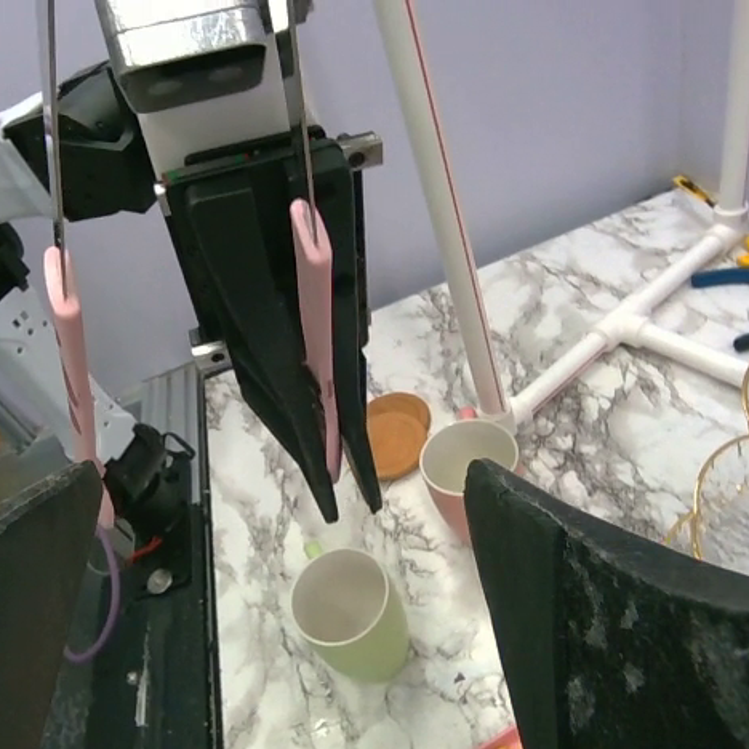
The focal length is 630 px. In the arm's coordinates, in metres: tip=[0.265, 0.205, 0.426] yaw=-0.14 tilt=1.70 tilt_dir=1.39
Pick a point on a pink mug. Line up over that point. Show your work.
Pink mug: pixel (471, 439)
Where the gripper would land: below the picture
Gap right in the picture: about 0.046 m
Gap up in the picture: about 0.290 m
Picture right, in the arm's axes = (cos(yaw), sin(yaw)) = (cos(-0.14), sin(-0.14)) = (0.990, -0.140)
Picture up, in the arm's axes = (-sin(yaw), cos(yaw)) = (0.140, 0.990)
Move = gap right * picture right + gap up * picture up = 0.046 * (0.990, -0.140) + 0.290 * (0.140, 0.990) = (0.086, 0.281) m
New position = tip + move = (0.265, 0.205) + (0.086, 0.281) = (0.351, 0.486) m
Length of the move = sqrt(0.086^2 + 0.281^2) = 0.294 m
Lined up to begin with (within 0.02 m)? 0.294 >= 0.02, so no
